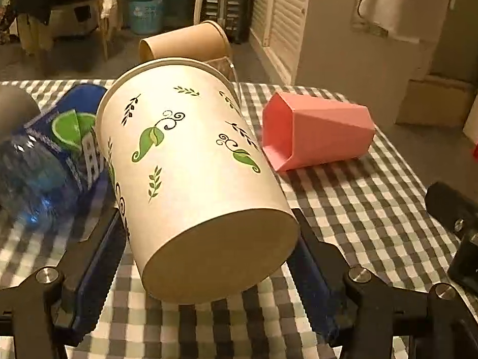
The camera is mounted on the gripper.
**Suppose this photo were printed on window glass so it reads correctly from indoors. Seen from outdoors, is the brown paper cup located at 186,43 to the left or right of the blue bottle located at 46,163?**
left

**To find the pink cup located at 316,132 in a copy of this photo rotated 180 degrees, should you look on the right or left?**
left

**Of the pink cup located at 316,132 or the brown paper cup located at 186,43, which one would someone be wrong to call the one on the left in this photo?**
the pink cup

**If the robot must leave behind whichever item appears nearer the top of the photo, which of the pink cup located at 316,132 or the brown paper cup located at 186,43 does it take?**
the pink cup

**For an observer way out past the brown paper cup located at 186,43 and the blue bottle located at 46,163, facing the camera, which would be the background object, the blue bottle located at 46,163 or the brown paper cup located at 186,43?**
the blue bottle

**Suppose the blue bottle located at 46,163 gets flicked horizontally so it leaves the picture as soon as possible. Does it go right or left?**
left

